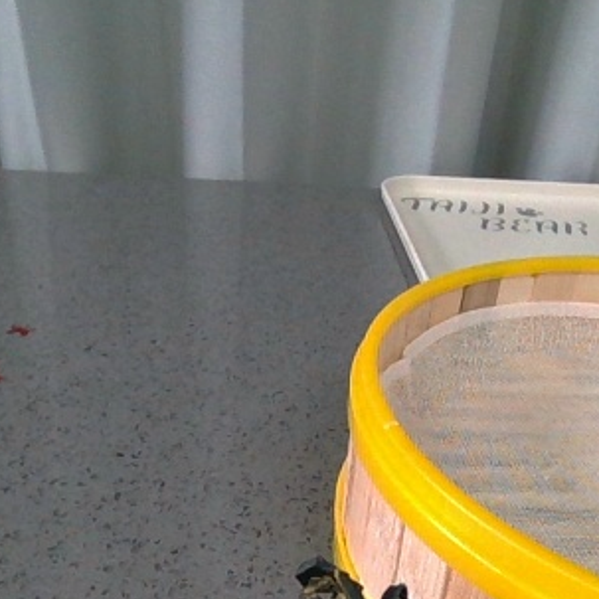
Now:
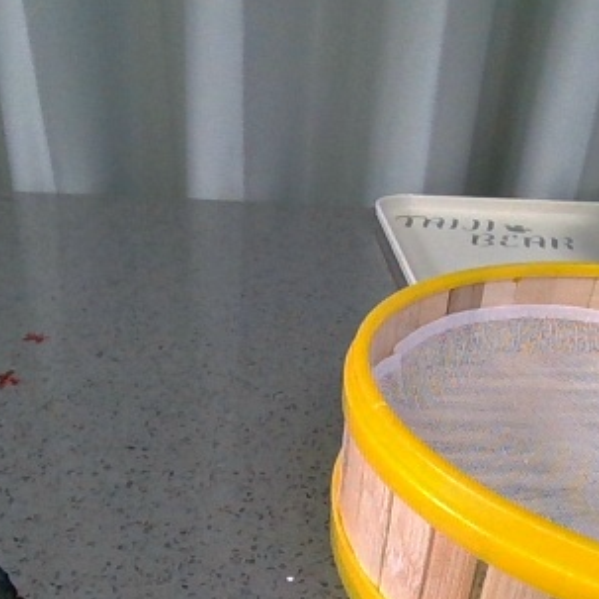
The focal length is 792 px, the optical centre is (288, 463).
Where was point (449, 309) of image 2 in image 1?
[463, 307]
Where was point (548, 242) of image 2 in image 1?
[561, 226]
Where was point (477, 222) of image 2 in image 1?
[487, 205]
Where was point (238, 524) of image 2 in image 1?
[233, 543]
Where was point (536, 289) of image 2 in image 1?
[555, 285]
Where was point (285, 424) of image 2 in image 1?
[285, 427]
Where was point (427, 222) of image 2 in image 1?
[435, 205]
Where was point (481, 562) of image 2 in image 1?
out of view
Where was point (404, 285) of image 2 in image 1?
[412, 276]
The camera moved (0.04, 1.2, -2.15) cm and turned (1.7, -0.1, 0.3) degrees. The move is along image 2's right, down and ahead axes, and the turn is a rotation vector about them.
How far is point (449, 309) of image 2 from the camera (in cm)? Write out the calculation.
In image 1: (463, 307)
Lens distortion: small
With the camera's turn undone = (463, 307) rotated by (-1.7, 0.1, -0.3) degrees = (463, 330)
Shift in y = 330 - 309 = 21 px
Pixels from centre = 330 - 463 = -133 px
Depth = (focal length × move down - pixels from centre × move ahead) / shift = (792 × 1.2 - (-133) × (-2.15)) / 21 = (950.4 - 285.95) / 21 = 664.45 / 21 = 31.6 cm
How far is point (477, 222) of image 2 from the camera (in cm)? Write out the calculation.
In image 1: (487, 205)
Lens distortion: small
With the camera's turn undone = (487, 205) rotated by (-1.7, 0.1, -0.3) degrees = (485, 230)
Shift in x = 485 - 477 = 8 px, too small to triangulate
Depth by eye ≈ 63.9 cm
